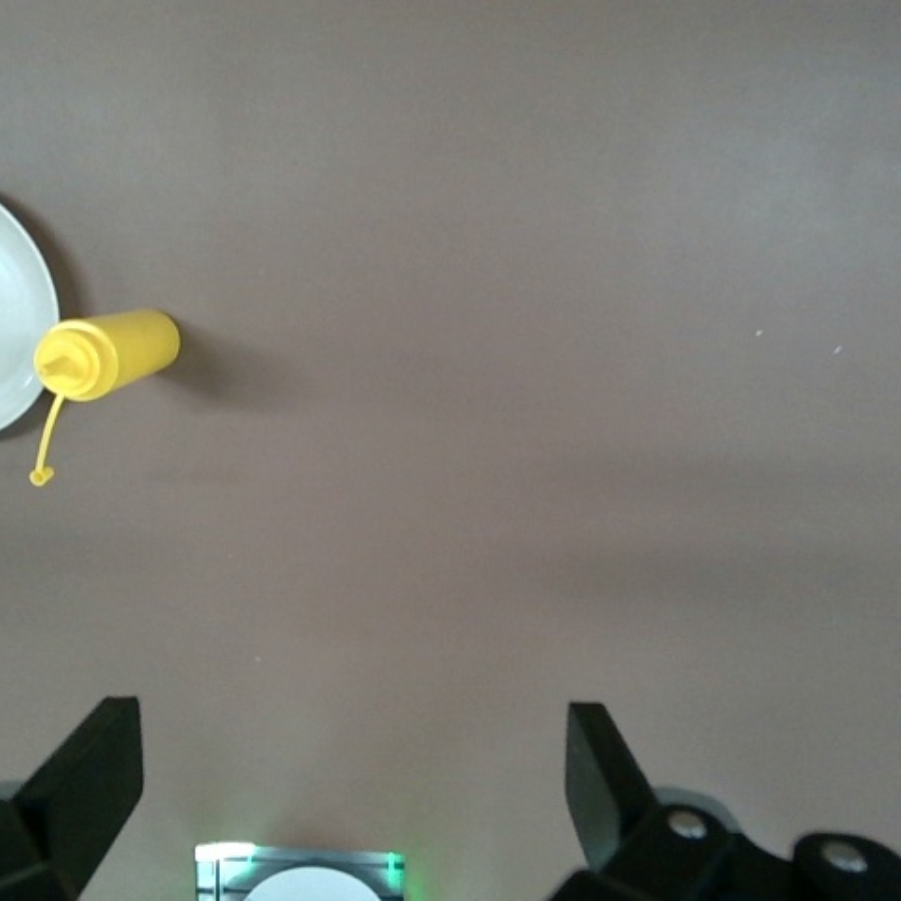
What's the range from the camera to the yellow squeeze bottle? 411 millimetres.
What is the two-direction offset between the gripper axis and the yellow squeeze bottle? Left by 168 millimetres, up by 85 millimetres.
